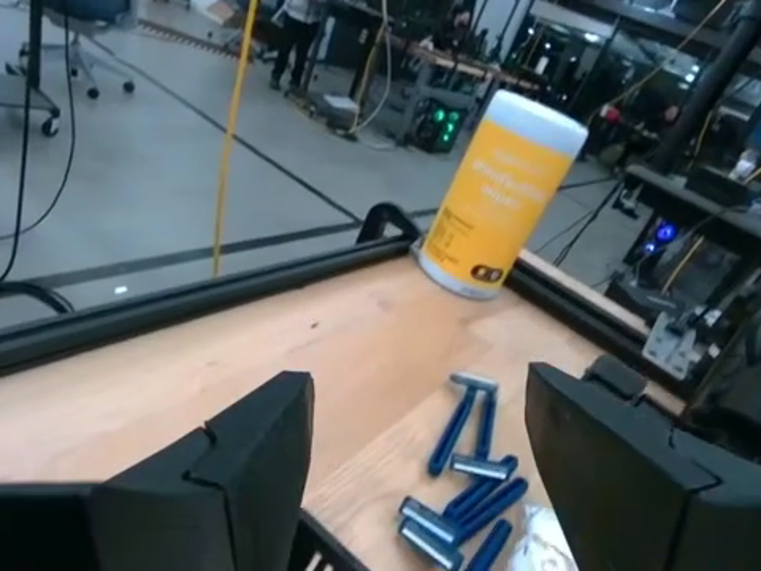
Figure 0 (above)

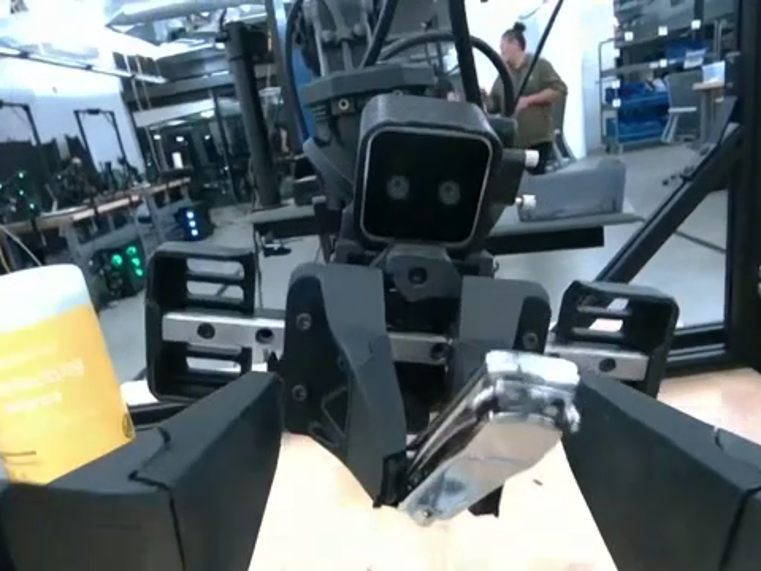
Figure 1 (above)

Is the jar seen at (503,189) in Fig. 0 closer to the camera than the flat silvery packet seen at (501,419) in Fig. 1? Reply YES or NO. NO
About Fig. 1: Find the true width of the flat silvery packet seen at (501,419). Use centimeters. 1.7
